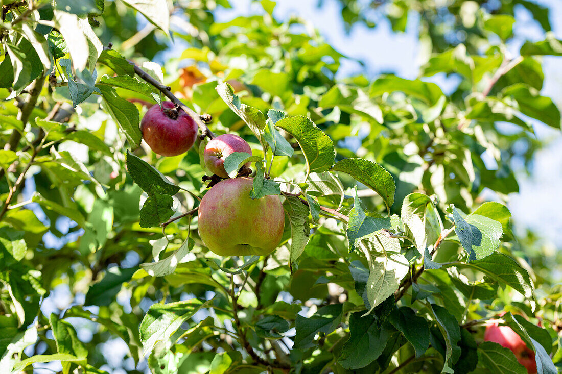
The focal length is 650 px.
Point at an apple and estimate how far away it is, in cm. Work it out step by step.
Pixel: (240, 219)
Edges: (200, 207), (281, 233)
Size in pixels = sqrt((281 - 200)**2 + (233 - 207)**2) = 85 px
Real size ~ 7.0 cm
Depth = focal length * real size / size in pixels = 650 * 7.0 / 85 = 53.5 cm
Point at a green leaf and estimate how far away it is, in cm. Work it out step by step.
Pixel: (500, 272)
Edges: (448, 263), (532, 284)
Size in pixels = sqrt((532 - 448)**2 + (284 - 263)**2) = 87 px
Real size ~ 7.8 cm
Depth = focal length * real size / size in pixels = 650 * 7.8 / 87 = 58.3 cm
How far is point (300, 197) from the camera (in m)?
0.558
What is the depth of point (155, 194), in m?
0.544
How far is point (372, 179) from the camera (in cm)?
55.9
